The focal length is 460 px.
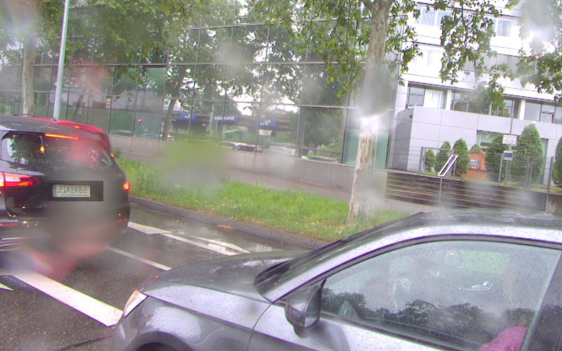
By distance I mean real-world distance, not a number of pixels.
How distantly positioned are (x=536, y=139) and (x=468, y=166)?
896cm

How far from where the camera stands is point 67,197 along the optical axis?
513 centimetres

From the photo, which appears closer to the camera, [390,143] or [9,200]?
[9,200]

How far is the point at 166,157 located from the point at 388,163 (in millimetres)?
14376

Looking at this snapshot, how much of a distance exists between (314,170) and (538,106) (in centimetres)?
3362

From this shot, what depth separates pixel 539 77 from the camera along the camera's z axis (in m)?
8.10

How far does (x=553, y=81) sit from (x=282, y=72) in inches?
835

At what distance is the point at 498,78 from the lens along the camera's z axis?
11.4 meters

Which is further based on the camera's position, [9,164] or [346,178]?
[346,178]

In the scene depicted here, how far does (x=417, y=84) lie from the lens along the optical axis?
4274 centimetres

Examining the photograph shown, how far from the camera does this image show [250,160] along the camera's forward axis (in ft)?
78.2

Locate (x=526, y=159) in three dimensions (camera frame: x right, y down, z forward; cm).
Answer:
(1066, -69, 1871)

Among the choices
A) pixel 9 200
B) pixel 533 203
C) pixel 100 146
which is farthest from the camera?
pixel 533 203

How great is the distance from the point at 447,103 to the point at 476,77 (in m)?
33.1

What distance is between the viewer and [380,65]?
9536mm

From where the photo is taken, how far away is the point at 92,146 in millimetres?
5346

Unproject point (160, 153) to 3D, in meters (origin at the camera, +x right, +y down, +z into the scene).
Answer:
(-7.00, -1.27, 28.11)

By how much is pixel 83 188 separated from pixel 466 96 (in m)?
44.3

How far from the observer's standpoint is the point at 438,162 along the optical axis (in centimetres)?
3147

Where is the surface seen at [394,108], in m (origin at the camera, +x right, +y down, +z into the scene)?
(4.85, -2.74, 18.98)

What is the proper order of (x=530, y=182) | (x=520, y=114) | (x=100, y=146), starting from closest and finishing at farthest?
(x=100, y=146) → (x=530, y=182) → (x=520, y=114)

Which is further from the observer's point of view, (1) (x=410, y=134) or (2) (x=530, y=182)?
(1) (x=410, y=134)

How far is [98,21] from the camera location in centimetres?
1728
